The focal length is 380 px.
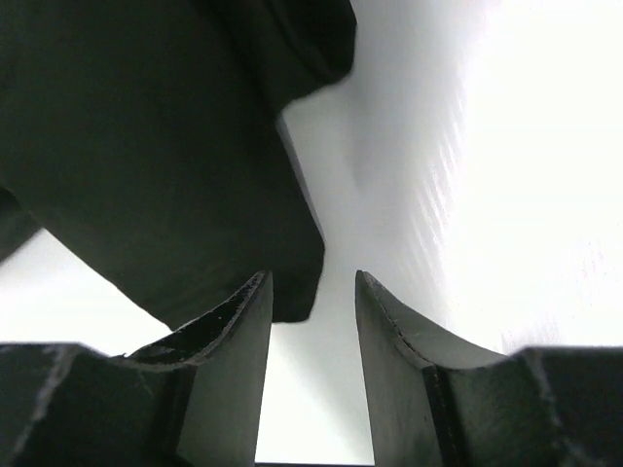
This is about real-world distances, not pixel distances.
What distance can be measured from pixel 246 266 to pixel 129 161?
74mm

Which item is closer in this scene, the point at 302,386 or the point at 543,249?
the point at 543,249

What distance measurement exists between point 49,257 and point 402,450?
30.1 centimetres

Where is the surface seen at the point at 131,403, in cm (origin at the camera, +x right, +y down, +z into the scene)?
(-2.1, 2.0, 4.3)

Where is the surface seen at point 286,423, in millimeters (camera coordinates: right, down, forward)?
(-20, 144, 278)

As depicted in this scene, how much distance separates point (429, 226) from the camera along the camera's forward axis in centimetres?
16.9

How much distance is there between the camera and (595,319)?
16.1 cm

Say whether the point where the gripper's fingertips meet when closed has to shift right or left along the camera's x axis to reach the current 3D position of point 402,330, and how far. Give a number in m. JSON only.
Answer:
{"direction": "right", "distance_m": 0.021}

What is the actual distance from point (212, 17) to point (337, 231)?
10.4cm

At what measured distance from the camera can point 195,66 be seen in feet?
0.482

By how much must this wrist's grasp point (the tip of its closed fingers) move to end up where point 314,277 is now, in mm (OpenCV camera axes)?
(2, 9, 51)

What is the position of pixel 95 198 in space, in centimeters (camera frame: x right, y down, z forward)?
(-10.6, -1.5, 18.4)

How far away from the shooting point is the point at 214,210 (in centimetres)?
18.2

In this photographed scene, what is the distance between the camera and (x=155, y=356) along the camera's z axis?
0.068 m

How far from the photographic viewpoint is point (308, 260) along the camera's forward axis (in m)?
0.194

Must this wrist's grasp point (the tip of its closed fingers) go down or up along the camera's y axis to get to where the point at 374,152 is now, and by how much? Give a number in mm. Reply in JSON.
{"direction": "up", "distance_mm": 50}

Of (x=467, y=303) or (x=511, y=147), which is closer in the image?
(x=511, y=147)

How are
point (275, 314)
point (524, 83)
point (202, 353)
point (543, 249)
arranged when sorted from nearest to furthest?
1. point (202, 353)
2. point (524, 83)
3. point (543, 249)
4. point (275, 314)

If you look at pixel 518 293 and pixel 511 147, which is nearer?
pixel 511 147

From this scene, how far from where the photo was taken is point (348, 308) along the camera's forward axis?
8.20 inches

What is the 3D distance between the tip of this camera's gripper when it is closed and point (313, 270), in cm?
4.9

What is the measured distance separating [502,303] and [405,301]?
4.5 cm

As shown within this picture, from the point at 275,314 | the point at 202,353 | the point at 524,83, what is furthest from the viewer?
the point at 275,314

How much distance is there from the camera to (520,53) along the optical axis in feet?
0.417

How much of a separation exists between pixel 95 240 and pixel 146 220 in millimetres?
37

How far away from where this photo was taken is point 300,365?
24.3 centimetres

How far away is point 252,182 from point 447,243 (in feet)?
0.303
